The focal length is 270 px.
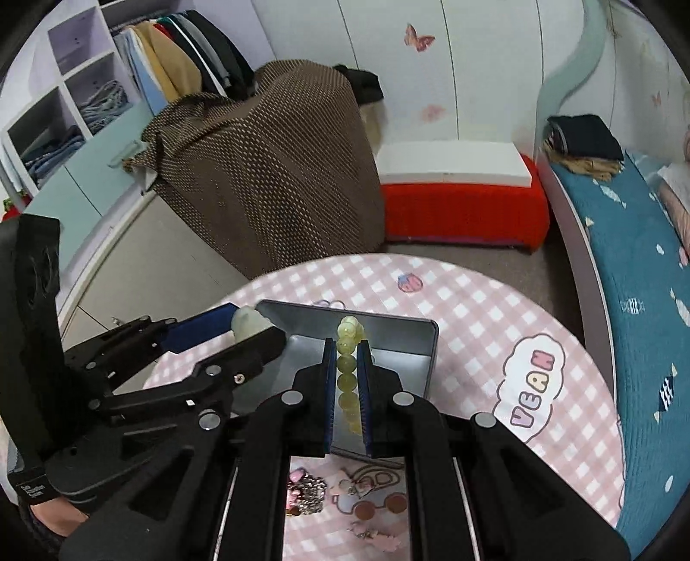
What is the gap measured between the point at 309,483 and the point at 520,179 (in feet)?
3.431

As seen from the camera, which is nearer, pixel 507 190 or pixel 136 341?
pixel 136 341

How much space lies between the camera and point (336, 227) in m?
0.715

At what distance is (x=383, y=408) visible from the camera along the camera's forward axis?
78mm

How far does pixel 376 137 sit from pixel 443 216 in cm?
48.0

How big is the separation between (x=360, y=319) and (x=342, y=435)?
0.324 feet

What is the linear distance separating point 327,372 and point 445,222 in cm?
103.7

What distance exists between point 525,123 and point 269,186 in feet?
3.606

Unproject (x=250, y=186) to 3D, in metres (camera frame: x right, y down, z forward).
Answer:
(-0.211, -0.212, 0.544)

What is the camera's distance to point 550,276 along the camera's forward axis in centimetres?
89.3

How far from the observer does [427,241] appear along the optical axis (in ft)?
3.711

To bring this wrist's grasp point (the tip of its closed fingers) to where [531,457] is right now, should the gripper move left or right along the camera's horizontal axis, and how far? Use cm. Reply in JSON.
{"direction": "right", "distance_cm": 4.9}

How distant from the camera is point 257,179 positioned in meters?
0.531

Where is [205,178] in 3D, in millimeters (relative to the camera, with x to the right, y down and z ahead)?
(-368, -270, 599)

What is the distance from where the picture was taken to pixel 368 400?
0.269ft

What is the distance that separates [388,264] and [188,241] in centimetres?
78.9

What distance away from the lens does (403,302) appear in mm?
253

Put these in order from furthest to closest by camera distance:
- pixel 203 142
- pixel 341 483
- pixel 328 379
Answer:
pixel 203 142 → pixel 341 483 → pixel 328 379

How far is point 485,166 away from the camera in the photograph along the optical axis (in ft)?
2.758

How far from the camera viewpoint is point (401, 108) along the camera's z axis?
973mm

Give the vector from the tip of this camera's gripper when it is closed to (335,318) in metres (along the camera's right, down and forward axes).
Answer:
(-0.008, -0.009, 0.066)

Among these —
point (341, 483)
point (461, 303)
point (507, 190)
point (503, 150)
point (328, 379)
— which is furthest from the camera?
point (503, 150)

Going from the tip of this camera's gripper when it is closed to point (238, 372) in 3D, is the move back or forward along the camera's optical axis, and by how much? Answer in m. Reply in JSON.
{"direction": "back", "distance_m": 0.022}

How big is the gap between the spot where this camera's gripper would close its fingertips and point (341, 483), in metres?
0.129

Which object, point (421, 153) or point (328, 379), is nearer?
point (328, 379)

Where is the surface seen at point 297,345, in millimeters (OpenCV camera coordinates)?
(-46, 63, 252)

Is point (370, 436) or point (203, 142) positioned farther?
point (203, 142)
